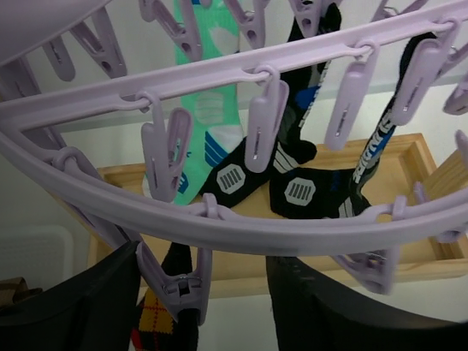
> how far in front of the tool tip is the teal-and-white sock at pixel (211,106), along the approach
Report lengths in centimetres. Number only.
31.9
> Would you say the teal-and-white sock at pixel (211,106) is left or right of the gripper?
right
